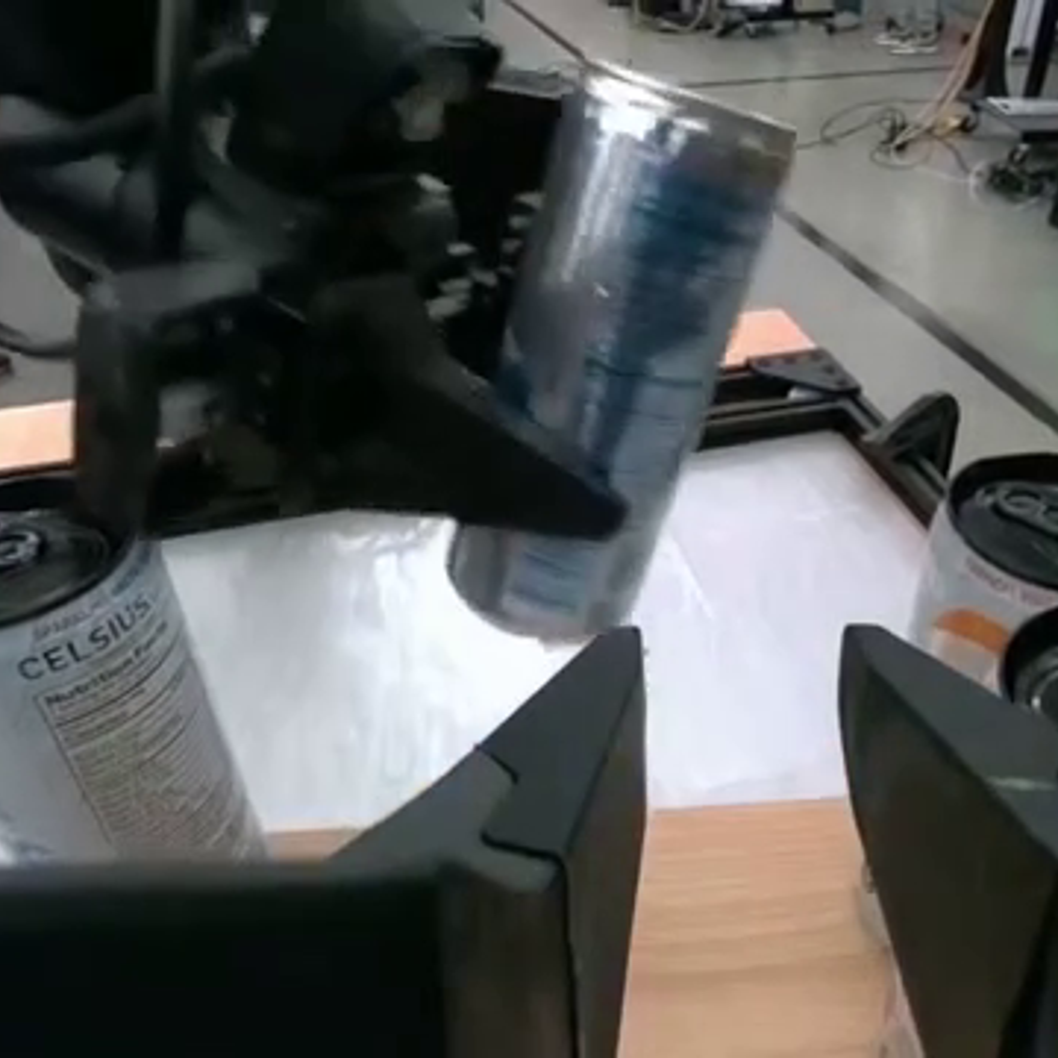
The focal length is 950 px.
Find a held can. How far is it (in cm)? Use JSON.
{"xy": [609, 351], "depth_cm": 20.9}
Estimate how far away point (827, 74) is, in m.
4.21
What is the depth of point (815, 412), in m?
0.61
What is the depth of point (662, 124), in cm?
18.7
